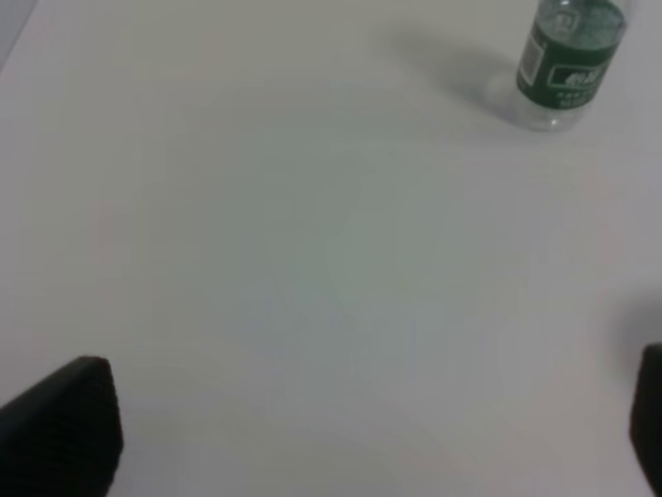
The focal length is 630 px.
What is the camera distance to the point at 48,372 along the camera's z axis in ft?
1.131

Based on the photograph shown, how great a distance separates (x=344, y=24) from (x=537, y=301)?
0.949ft

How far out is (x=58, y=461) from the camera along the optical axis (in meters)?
0.103

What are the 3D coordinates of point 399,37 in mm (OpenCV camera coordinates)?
(51, -176, 518)

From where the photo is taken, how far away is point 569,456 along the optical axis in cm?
32.4

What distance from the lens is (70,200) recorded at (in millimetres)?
419

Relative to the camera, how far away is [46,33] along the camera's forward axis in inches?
20.25

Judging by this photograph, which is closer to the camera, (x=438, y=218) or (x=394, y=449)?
(x=394, y=449)

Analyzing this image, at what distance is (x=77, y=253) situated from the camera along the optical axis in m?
0.394

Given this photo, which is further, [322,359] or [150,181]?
[150,181]

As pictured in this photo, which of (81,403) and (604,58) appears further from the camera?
(604,58)

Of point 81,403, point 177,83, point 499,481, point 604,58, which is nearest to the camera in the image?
point 81,403

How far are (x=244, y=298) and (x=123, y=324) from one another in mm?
70

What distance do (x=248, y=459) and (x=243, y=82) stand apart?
29.1 centimetres

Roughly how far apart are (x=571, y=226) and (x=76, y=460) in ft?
1.209

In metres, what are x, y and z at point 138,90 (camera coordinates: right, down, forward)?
(-0.151, -0.122, 0.479)

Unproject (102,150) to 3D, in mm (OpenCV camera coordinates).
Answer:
(-165, -71, 445)

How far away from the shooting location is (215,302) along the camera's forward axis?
14.75 inches

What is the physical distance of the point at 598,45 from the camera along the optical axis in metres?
0.384

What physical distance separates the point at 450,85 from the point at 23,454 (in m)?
0.446

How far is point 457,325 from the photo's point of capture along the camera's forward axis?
0.369 metres

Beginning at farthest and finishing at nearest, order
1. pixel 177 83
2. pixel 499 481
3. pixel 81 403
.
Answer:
pixel 177 83 → pixel 499 481 → pixel 81 403

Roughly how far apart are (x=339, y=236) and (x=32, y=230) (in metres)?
0.196
